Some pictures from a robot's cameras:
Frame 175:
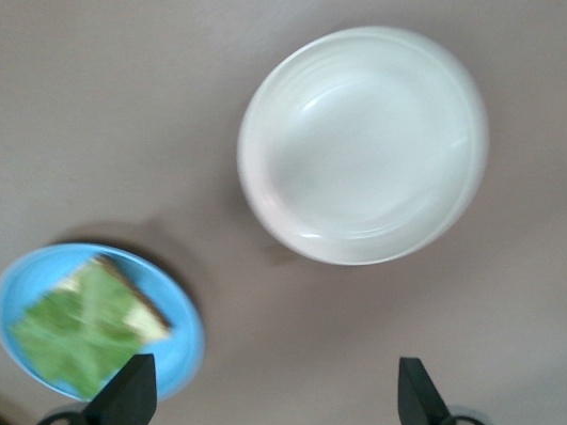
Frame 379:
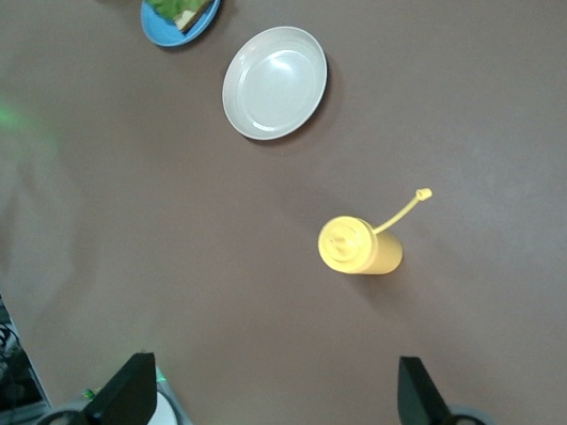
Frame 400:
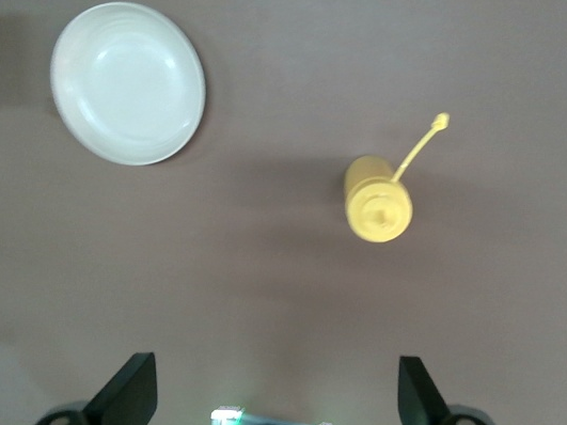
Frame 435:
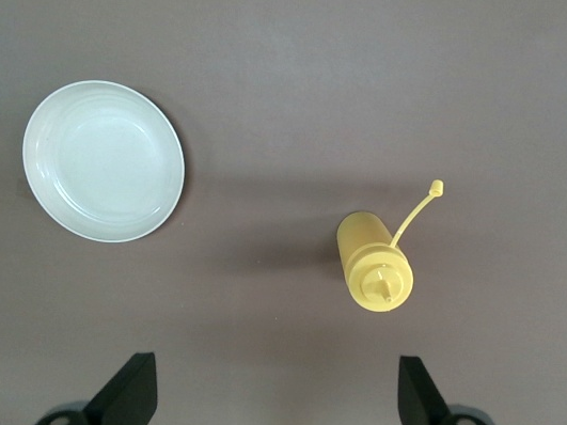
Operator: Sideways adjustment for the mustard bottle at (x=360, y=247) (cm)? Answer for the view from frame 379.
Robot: right: 7.0 cm
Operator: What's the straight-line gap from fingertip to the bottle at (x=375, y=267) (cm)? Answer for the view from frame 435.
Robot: about 22.9 cm
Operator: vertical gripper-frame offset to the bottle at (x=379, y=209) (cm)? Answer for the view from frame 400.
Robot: up: 3.8 cm
